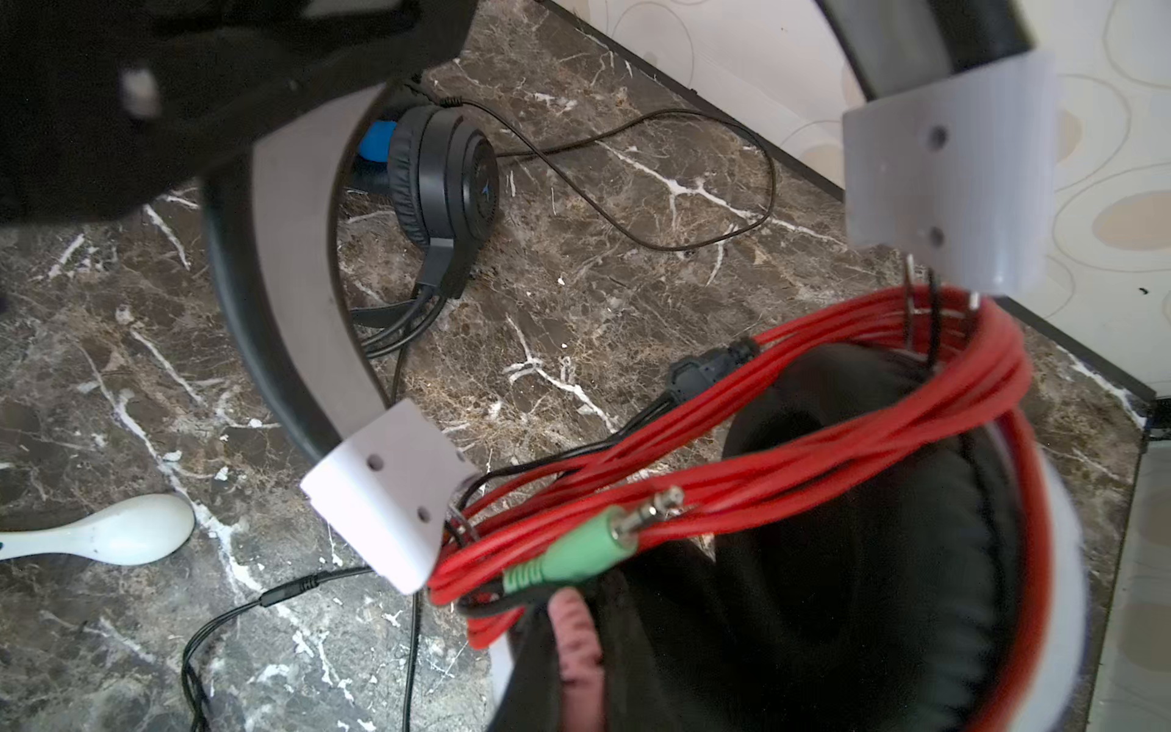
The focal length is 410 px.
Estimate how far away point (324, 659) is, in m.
0.287
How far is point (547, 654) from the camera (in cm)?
6.9
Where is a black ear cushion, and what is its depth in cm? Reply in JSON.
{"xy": [412, 123], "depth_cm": 28.2}
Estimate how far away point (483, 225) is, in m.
0.331
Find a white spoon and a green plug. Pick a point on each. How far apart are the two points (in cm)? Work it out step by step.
White spoon: pixel (136, 529), depth: about 28.0 cm
Green plug: pixel (604, 542), depth: about 8.4 cm
Difference in the image plane: about 31.8 cm
Depth difference = 28.0 - 8.4 = 19.6 cm
Total distance = sqrt(difference in the image plane^2 + depth difference^2) = sqrt(31.8^2 + 19.6^2) = 37.4 cm
